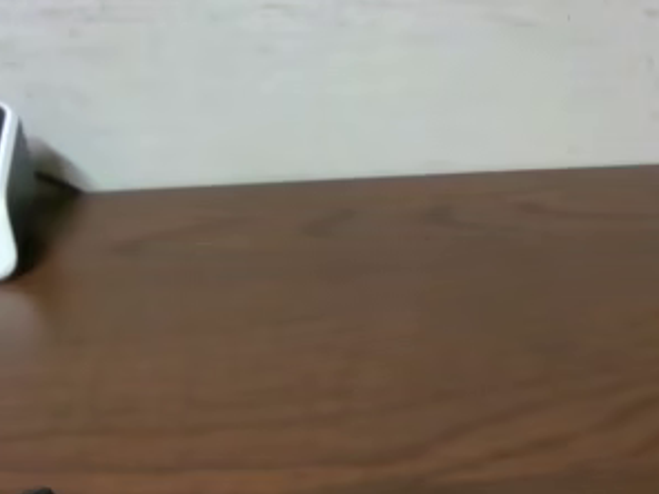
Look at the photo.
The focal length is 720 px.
How far is the point at (x=595, y=377) from me, looking through this camera? I need it in millimeters.
Answer:
Roughly 359 millimeters.
The point at (x=410, y=23) vs the point at (x=30, y=488): is the first one nearer the camera? True or false?
Answer:
False.
What's the camera's distance to the point at (x=548, y=288)? I need it in millimeters.
Answer:
Roughly 434 millimeters.
Please tell me the depth of the point at (x=586, y=372) as seen from the camera. I need it in millimeters.
Answer:
Roughly 361 millimeters.
Find the depth of the point at (x=27, y=466). I need it in millimeters.
Answer:
Roughly 341 millimeters.
